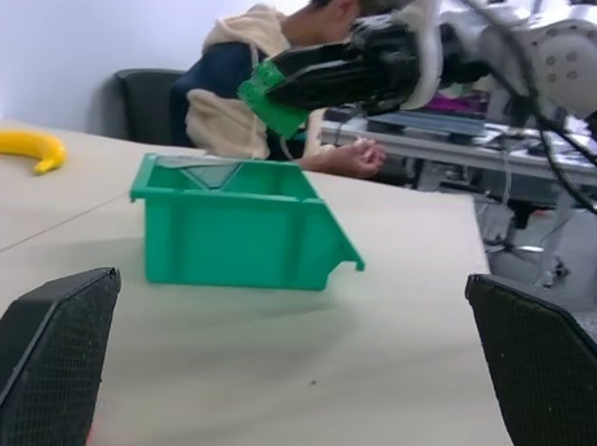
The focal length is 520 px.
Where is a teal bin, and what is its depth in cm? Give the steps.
Position in the image: (277, 222)
Endpoints: (145, 218), (340, 227)
Apparent size = √((340 − 145)² + (227 − 218)²) = 195 px
Real size ≈ 13.8 cm
Distance from the camera = focal length × real size ÷ apparent size = 520 × 13.8 ÷ 195 = 36.8 cm
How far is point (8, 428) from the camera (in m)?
0.059
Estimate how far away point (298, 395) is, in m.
0.288
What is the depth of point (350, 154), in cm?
104.4
